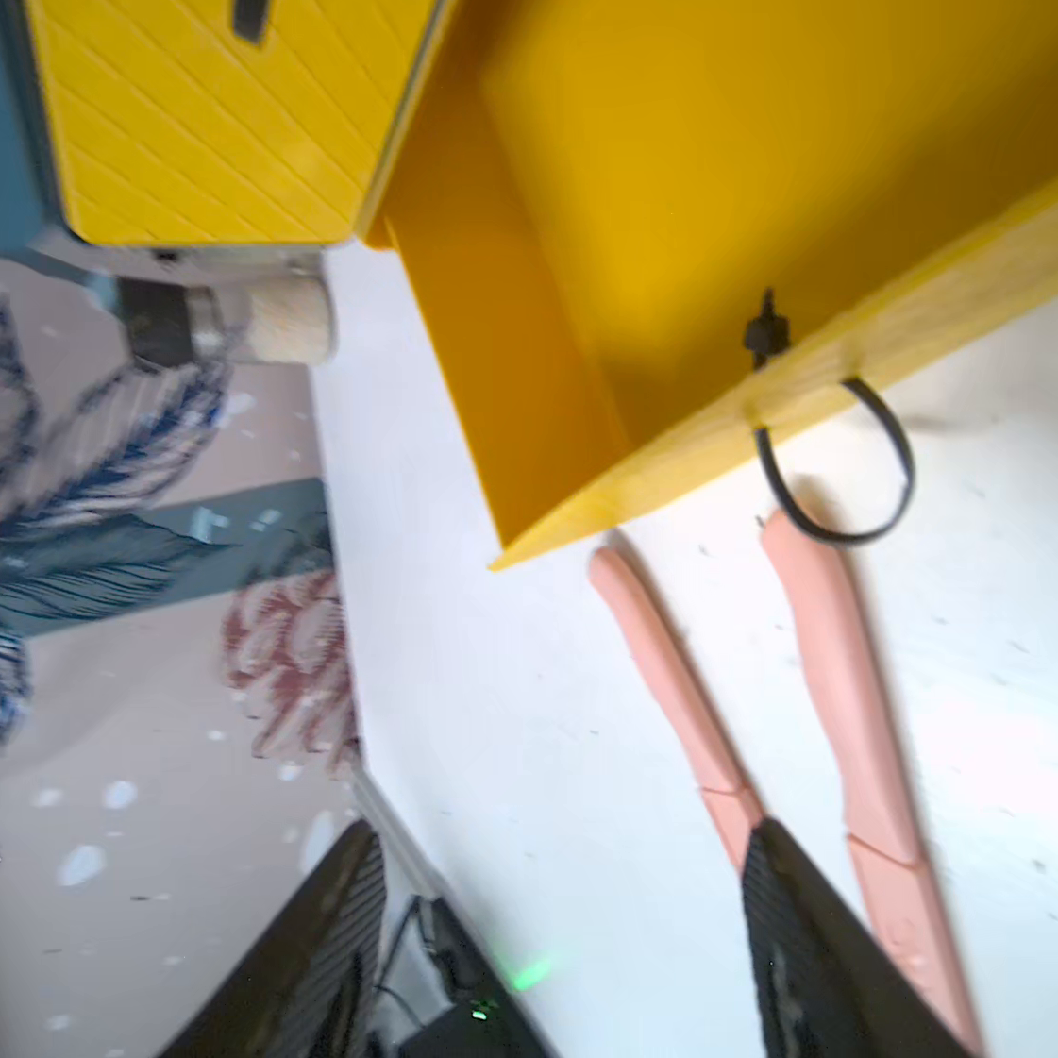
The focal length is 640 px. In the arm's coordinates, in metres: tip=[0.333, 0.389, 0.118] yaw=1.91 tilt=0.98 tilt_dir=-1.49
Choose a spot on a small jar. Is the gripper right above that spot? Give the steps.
Small jar: at (274, 321)
Spot straight below the gripper: (912, 654)
Gap right in the image ≈ -0.425 m
Gap up in the image ≈ 0.068 m
Image right, in the arm's axes = (cos(yaw), sin(yaw)) = (cos(1.91), sin(1.91)) = (-0.333, 0.943)
Image up, in the arm's axes = (-sin(yaw), cos(yaw)) = (-0.943, -0.333)
Move = gap right · image right + gap up · image up = -0.425 · (-0.333, 0.943) + 0.068 · (-0.943, -0.333) = (0.077, -0.423) m
Goal = tip + move = (0.333, 0.389) + (0.077, -0.423) = (0.410, -0.034) m
Distance to move = √(0.077² + (-0.423)²) = 0.430 m
Lined up (within 0.02 m)? 0.430 ≥ 0.02, so no
